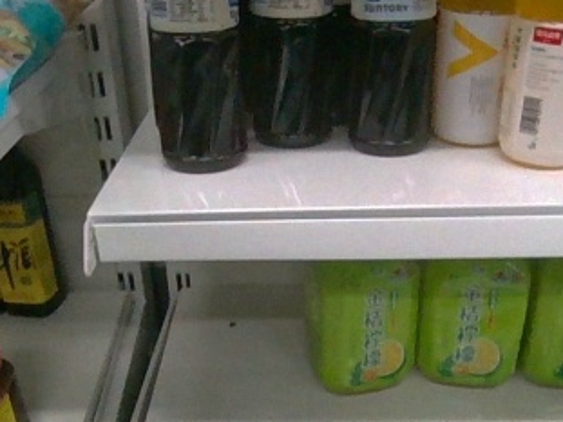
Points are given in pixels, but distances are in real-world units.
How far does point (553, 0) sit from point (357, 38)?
0.137 meters

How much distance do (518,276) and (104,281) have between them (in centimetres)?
50.4

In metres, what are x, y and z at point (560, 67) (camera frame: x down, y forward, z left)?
(-0.097, 0.498, -0.188)

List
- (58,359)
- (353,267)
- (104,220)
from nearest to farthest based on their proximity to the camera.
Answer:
(104,220) < (353,267) < (58,359)

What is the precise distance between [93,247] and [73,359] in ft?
1.100

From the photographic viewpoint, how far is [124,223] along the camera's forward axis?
0.494 m

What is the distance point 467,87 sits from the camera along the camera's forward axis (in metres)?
0.560

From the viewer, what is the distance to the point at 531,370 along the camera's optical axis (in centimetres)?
70.5

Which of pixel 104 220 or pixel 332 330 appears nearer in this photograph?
pixel 104 220

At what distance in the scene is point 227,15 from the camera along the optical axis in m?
0.515

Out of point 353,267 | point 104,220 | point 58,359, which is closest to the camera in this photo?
point 104,220

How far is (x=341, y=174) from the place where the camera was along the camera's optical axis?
1.774ft

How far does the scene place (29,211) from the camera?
0.817m

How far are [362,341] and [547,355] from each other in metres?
0.182

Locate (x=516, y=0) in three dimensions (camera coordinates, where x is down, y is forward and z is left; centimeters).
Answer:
(-14.5, 51.5, -16.3)

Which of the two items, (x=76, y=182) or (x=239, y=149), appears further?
(x=76, y=182)

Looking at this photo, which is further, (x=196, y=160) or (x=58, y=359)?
(x=58, y=359)

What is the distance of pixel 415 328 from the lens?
0.701 meters

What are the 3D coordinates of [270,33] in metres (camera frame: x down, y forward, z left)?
(-0.132, 0.560, 0.008)

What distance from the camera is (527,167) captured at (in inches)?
21.18

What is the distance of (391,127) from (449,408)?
0.294 meters

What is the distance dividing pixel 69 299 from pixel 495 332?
0.513m

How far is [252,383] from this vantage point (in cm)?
73.7
